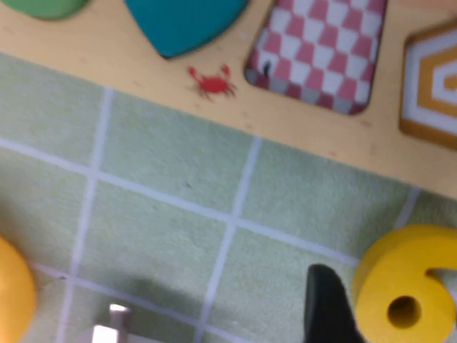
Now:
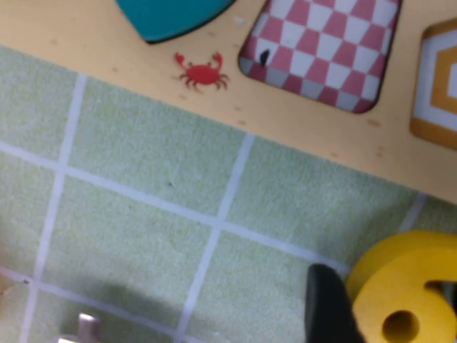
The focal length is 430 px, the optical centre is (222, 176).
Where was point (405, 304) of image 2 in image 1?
[408, 290]
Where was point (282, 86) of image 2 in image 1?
[284, 93]
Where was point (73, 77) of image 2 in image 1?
[100, 91]
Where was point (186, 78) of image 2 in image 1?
[199, 89]
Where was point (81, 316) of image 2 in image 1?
[113, 308]
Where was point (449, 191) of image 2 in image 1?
[441, 182]
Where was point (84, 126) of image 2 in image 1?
[112, 136]
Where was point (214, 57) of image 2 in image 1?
[222, 69]
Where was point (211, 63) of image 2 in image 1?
[220, 74]
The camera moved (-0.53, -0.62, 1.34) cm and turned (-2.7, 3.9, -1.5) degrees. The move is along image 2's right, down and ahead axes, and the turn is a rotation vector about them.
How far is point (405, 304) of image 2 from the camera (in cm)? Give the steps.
In image 1: (408, 290)
Lens distortion: small
Without the rotation = (408, 290) rotated by (2.7, -3.9, 1.5) degrees = (370, 270)
Disparity in x = 370 - 405 = -35 px
Pixels from centre = 370 - 222 = 148 px
Depth = (focal length × move right - pixels from centre × move ahead) / disparity = (430 × (-0.53) - 148 × 1.34) / (-35) = (-227.9 - 198.32) / (-35) = -426.22 / (-35) = 12.2 cm
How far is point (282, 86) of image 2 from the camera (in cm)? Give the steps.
In image 1: (284, 93)
Lens distortion: small
Without the rotation = (284, 93) rotated by (2.7, -3.9, 1.5) degrees = (257, 74)
Disparity in x = 257 - 282 = -25 px
Pixels from centre = 257 - 222 = 35 px
Depth = (focal length × move right - pixels from centre × move ahead) / disparity = (430 × (-0.53) - 35 × 1.34) / (-25) = (-227.9 - 46.9) / (-25) = -274.8 / (-25) = 11.0 cm
